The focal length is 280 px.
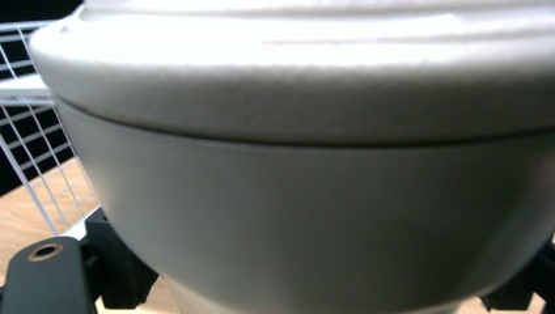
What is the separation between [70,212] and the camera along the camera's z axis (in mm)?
422
